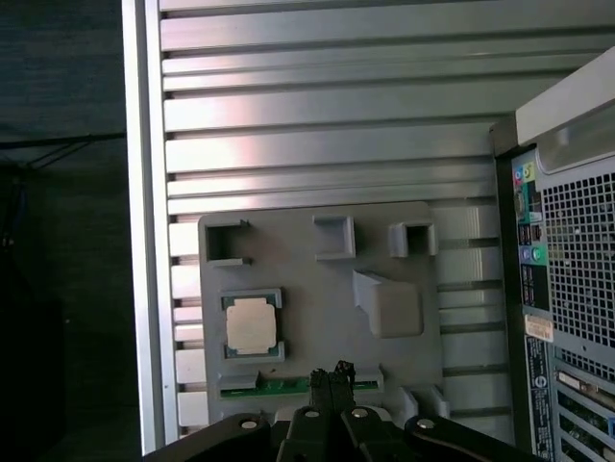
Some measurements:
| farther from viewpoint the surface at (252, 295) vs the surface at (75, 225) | The surface at (75, 225). |
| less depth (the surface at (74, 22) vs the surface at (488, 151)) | The surface at (488, 151). |
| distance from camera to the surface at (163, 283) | 36.0 cm. |
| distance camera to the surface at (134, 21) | 36.6 cm. |
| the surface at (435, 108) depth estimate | 36.2 cm. |
